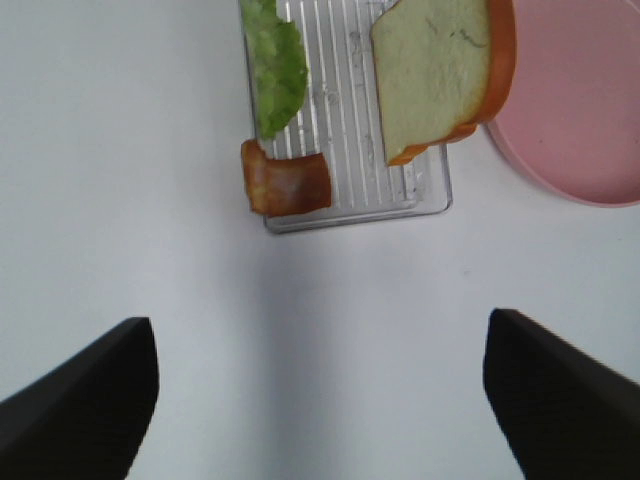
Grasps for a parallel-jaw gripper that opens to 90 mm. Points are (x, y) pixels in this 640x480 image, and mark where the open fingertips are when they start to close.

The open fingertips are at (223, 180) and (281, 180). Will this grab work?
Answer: Yes

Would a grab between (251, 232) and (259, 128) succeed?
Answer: Yes

